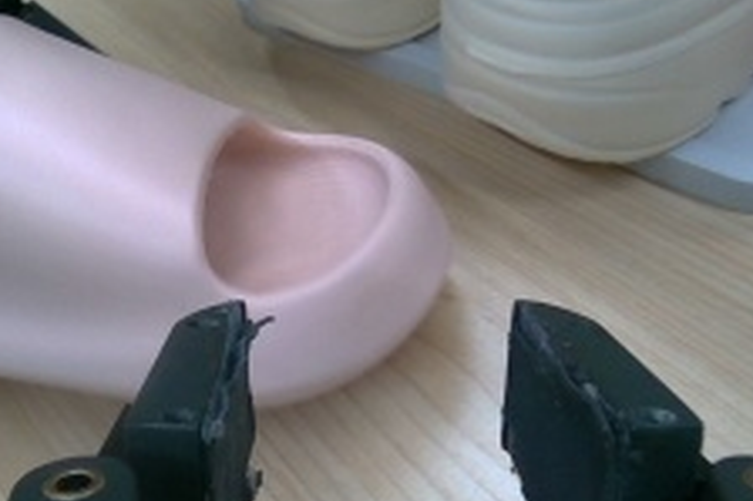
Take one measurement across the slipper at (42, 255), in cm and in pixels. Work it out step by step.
True size ≈ 9.4 cm
Edges: (27, 379), (68, 45)
Apparent size = √((68 − 27)² + (379 − 45)²) = 337 px
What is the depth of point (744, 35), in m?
0.193
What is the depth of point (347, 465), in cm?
20.2
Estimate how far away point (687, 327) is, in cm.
19.9
